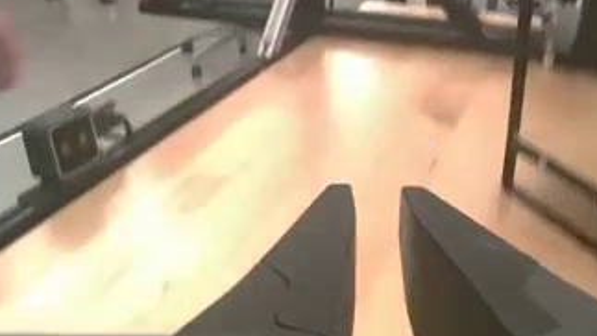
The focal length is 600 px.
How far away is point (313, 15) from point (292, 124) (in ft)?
0.974

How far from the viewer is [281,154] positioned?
508 mm

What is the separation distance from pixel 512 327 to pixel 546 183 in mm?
388

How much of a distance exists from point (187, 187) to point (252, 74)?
0.813 ft

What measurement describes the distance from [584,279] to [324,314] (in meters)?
0.338

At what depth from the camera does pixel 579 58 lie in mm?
665

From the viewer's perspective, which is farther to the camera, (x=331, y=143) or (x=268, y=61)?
(x=268, y=61)

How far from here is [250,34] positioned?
0.789 metres

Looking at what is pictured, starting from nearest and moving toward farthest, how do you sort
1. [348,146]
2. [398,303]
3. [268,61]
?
[398,303] < [348,146] < [268,61]

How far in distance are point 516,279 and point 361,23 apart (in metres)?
0.756

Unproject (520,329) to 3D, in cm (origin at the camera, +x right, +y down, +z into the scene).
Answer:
(2.3, 1.6, 6.2)

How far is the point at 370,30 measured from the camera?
0.776 meters

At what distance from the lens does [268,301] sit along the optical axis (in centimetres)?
6.7

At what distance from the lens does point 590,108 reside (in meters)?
0.571

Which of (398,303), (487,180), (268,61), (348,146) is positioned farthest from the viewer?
(268,61)

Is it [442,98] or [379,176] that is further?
[442,98]

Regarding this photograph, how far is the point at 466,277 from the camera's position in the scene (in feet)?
0.240

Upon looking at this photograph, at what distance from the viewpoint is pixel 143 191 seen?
1.518 feet

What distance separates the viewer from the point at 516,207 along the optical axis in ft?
1.392

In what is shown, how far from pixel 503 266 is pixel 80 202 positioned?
0.420m

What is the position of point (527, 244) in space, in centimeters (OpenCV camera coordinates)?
(14.7, 4.9, 38.7)

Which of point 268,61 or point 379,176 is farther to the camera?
point 268,61

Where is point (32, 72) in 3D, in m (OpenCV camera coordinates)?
(-1.349, -0.486, 3.044)
